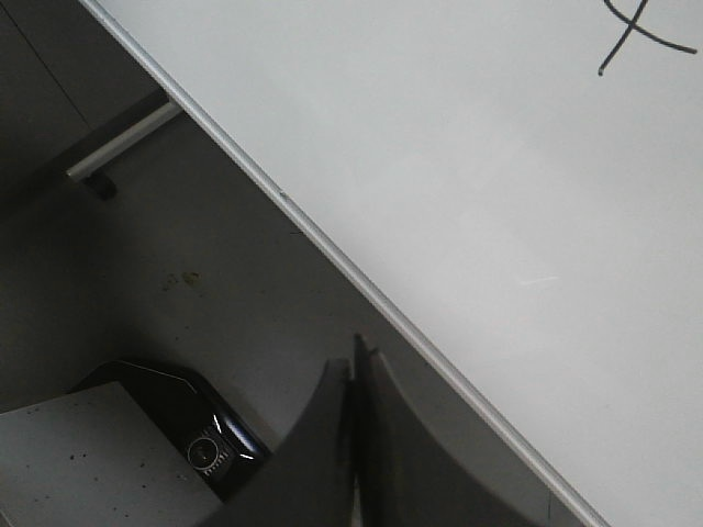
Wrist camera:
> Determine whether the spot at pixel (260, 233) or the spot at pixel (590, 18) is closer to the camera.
spot at pixel (590, 18)
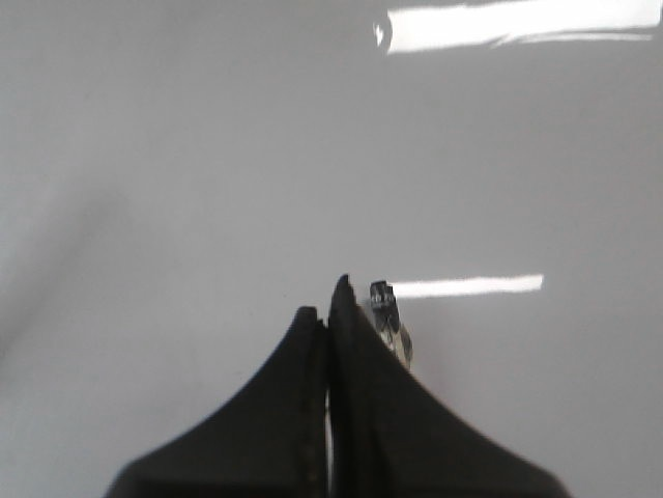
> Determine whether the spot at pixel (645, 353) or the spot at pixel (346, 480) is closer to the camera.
spot at pixel (346, 480)
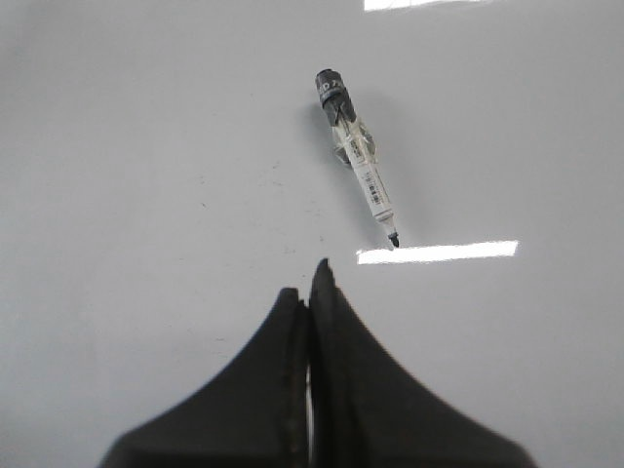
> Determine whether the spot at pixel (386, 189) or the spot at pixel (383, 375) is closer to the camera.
spot at pixel (383, 375)
